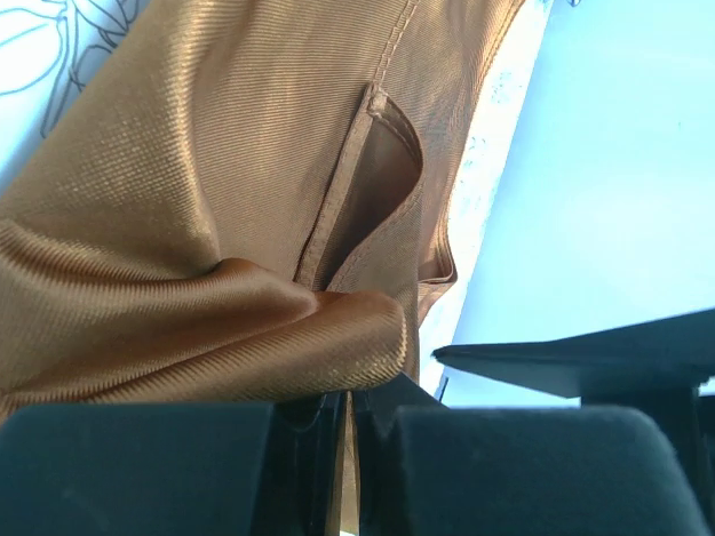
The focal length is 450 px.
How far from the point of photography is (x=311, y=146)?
128 mm

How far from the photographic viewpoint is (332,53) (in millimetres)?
120

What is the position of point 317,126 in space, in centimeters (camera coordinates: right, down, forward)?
(-1.1, -4.0, 12.7)

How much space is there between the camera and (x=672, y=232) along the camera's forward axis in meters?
0.492

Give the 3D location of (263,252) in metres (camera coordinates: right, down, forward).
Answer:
(-0.025, -0.004, 0.122)

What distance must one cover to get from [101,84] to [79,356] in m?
0.044

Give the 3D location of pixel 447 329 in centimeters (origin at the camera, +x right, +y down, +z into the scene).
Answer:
(10.9, 7.5, 54.5)

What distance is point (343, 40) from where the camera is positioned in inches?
4.84

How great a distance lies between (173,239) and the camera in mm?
83

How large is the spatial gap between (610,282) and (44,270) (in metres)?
0.595

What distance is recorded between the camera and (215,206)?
0.098 meters

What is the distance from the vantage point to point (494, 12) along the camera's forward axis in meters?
0.245

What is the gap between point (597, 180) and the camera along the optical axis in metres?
0.502

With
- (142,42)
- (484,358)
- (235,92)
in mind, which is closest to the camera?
(142,42)

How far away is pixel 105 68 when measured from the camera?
0.065m

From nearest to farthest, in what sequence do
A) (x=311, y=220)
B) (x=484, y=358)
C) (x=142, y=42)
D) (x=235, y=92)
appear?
(x=142, y=42) → (x=235, y=92) → (x=311, y=220) → (x=484, y=358)

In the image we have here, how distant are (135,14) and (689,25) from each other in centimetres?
52.3

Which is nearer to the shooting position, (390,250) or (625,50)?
(390,250)

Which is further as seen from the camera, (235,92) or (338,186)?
(338,186)

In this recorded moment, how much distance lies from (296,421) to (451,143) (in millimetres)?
208

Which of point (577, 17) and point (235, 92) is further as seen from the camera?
point (577, 17)

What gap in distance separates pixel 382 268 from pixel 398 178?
36mm
